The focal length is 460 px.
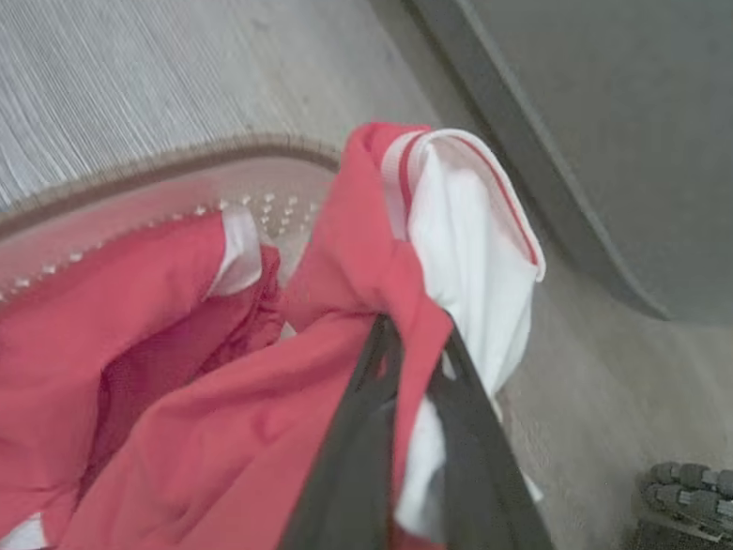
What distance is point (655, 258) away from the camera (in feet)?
1.00

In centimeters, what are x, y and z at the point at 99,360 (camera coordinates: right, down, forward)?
(-11.6, 3.8, 21.8)

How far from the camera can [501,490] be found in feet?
0.21

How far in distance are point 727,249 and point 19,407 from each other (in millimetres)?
380

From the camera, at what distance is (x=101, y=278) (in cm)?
22.4

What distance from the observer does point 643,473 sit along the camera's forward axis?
44.8 centimetres

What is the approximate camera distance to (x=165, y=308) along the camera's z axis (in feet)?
0.75

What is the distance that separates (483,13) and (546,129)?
0.09 metres

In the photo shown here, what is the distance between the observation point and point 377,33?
44.4 centimetres

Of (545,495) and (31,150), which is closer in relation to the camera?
(31,150)

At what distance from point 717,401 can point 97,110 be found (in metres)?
0.69

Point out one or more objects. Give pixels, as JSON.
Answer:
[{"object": "bunched red-and-white garment", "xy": [357, 251]}]

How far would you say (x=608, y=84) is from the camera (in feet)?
0.87

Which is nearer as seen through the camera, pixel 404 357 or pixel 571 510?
pixel 404 357

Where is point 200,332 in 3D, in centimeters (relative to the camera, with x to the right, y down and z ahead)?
(-8.7, 3.0, 25.8)

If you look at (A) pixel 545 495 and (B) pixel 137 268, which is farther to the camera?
(A) pixel 545 495

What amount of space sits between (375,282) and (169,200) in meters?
0.17

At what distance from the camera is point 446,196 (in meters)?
0.11
